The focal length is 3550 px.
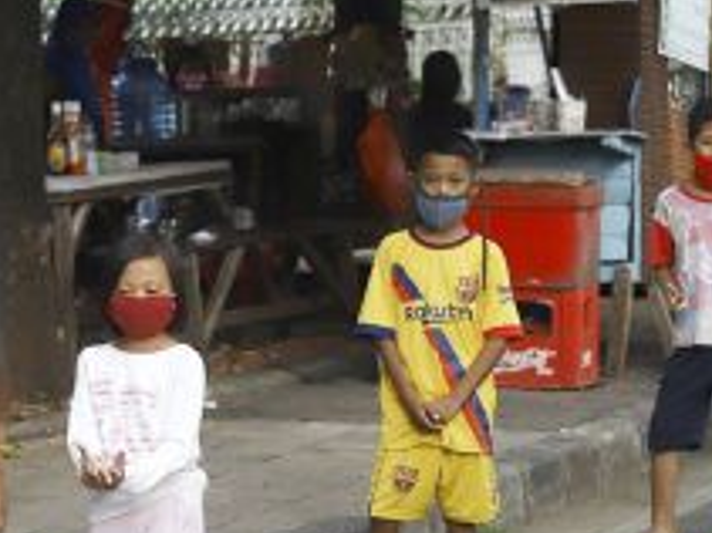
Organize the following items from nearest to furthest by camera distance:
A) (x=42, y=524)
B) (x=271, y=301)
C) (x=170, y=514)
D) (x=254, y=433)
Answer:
(x=170, y=514)
(x=42, y=524)
(x=254, y=433)
(x=271, y=301)

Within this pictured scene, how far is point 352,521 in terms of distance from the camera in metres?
11.9

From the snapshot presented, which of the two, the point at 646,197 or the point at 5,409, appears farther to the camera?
the point at 646,197

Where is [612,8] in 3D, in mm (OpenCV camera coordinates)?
(1316, -1326, 18243)

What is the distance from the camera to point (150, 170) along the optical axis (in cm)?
1665

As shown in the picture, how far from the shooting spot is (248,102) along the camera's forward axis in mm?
19555

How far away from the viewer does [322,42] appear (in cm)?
2010

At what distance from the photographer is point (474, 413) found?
33.3 feet

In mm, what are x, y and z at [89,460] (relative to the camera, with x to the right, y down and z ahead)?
(-624, 456, 8383)

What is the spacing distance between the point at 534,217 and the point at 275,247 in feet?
8.51

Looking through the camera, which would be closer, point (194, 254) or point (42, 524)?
point (42, 524)

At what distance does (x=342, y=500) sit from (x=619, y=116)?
617cm

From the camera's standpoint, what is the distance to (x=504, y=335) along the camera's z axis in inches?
399

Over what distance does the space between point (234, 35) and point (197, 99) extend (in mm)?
6010

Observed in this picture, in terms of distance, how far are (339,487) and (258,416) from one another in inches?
83.5

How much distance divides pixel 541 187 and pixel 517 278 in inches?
16.3

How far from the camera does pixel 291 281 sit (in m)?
18.7

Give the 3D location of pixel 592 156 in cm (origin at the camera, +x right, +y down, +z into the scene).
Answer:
(115, -54, 1738)

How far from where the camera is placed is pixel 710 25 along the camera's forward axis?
18064 millimetres

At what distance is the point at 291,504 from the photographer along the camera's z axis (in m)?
12.5

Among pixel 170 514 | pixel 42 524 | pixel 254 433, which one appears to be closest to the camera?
pixel 170 514

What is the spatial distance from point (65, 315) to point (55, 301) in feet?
0.50

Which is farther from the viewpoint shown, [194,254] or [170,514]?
[194,254]
